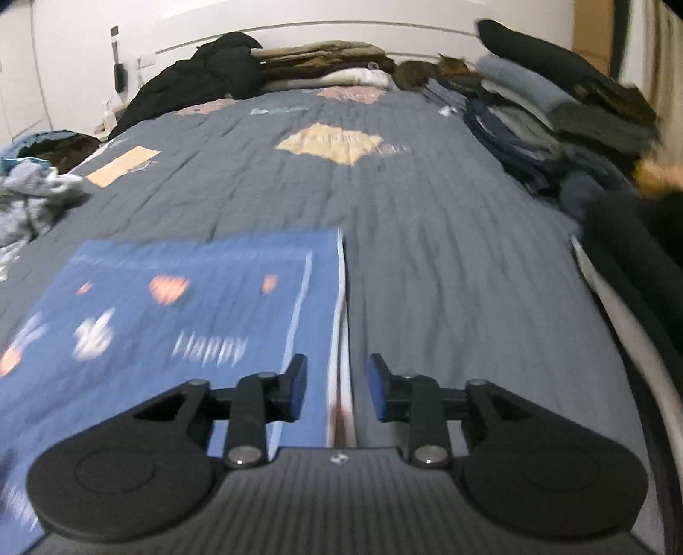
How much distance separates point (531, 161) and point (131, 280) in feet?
1.948

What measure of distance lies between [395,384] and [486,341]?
17.8 cm

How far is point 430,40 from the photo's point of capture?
1088 mm

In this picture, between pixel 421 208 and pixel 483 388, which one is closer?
pixel 483 388

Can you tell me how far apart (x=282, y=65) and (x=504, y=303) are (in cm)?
116.0

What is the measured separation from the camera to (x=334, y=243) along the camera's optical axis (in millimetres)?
324

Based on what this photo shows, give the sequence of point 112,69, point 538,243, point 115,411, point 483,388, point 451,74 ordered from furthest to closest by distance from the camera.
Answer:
point 112,69 → point 451,74 → point 538,243 → point 115,411 → point 483,388

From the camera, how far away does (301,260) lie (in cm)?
30.3

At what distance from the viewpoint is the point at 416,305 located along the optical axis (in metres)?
0.275

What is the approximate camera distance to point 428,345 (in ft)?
0.802

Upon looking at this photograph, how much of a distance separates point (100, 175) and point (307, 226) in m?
0.614

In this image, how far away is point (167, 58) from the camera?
3.745 feet

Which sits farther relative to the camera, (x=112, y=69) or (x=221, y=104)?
(x=112, y=69)

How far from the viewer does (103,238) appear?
0.372 metres

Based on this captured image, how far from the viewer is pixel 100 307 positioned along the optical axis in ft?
0.823

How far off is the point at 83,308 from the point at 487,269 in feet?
1.377

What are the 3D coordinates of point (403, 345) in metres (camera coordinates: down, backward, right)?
(0.046, -0.245, 0.051)

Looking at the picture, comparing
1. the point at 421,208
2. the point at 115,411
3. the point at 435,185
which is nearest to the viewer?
the point at 115,411

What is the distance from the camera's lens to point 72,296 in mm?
253

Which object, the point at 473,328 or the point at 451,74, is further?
the point at 451,74

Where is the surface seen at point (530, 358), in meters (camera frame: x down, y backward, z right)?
(0.060, -0.224, 0.159)

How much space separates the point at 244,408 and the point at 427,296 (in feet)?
0.765

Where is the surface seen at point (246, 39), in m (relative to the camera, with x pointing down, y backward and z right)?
(-1.024, -0.980, -0.385)
